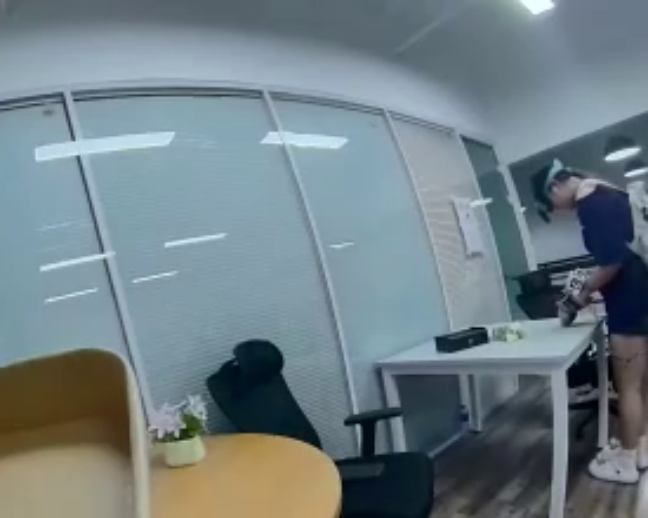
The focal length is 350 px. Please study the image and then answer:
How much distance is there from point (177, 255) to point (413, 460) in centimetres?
124.2

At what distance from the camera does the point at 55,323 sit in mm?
1016

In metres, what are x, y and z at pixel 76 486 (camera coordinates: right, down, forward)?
(-0.094, 0.090, 0.098)

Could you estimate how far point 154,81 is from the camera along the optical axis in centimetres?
158.6

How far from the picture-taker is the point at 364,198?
2309 mm

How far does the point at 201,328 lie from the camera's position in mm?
1402

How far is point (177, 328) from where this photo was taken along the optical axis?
4.372 feet

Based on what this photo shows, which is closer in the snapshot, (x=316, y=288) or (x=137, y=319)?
(x=137, y=319)

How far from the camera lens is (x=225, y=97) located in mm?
1857

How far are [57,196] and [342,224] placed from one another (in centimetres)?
145.1

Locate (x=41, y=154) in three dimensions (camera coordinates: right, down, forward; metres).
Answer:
(-1.051, -0.511, 1.164)

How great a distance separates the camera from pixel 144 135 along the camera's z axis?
1492mm

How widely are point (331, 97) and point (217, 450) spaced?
216.3 centimetres

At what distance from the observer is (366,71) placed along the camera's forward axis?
9.201 feet

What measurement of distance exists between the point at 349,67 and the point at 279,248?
163.9 cm

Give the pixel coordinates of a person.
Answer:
[604, 319]

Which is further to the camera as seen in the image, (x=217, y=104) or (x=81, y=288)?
(x=217, y=104)

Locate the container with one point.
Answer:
(1, 495)

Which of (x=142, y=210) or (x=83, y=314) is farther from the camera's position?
(x=142, y=210)
